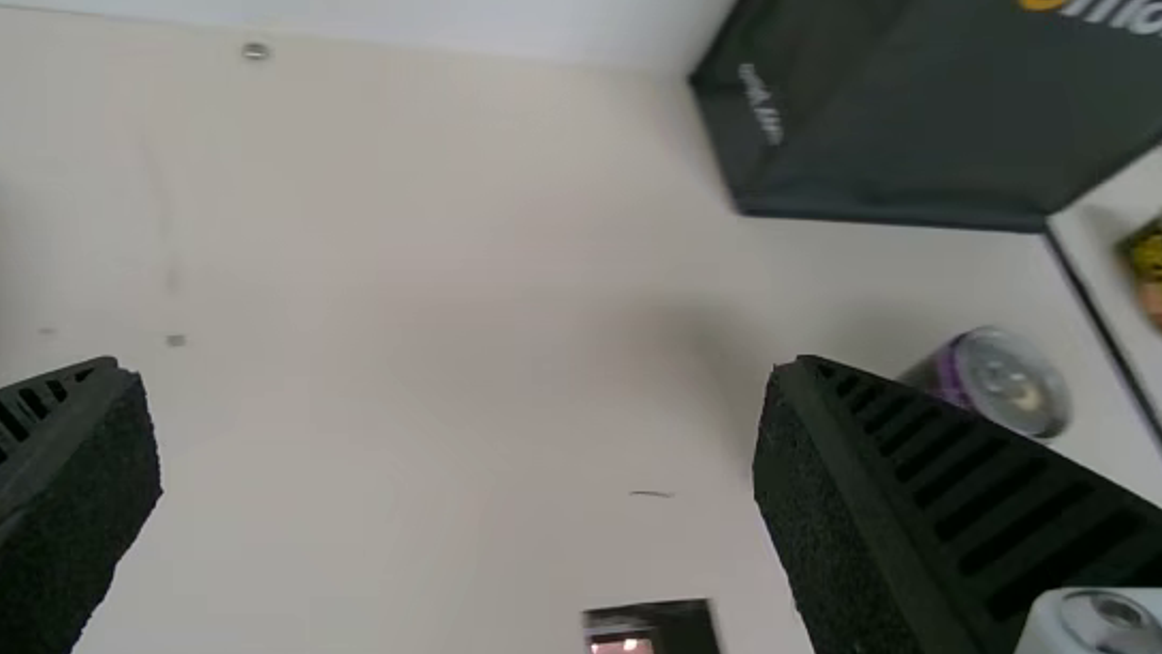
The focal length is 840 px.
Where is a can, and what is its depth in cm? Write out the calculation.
Location: (1002, 381)
Endpoints: (938, 349), (1071, 408)
Span in pixels = √((1071 − 938)² + (408 − 349)²) = 145 px
Physical span ≈ 5.7 cm
Depth = focal length × physical span / span in pixels = 840 × 5.7 / 145 = 33.0 cm
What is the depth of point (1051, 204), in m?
0.63
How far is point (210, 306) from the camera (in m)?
0.42
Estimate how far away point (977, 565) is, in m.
0.08
